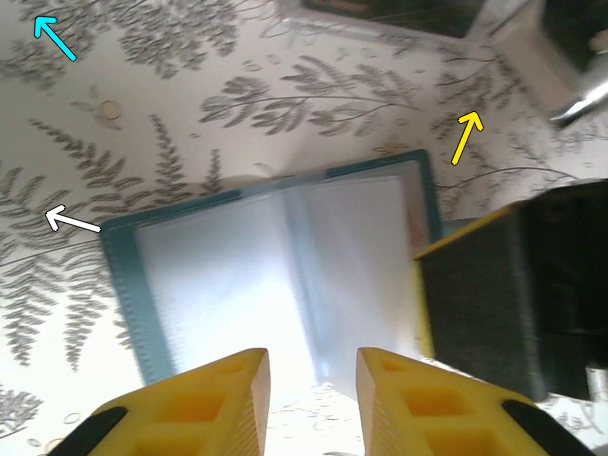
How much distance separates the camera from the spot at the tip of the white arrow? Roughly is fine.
Roughly 15 centimeters.
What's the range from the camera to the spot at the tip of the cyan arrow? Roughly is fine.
Estimated at 14 centimeters.
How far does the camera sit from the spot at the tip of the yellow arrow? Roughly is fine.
The spot at the tip of the yellow arrow sits about 20 centimeters away.
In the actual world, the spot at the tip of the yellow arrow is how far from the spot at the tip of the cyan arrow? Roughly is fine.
20 centimeters
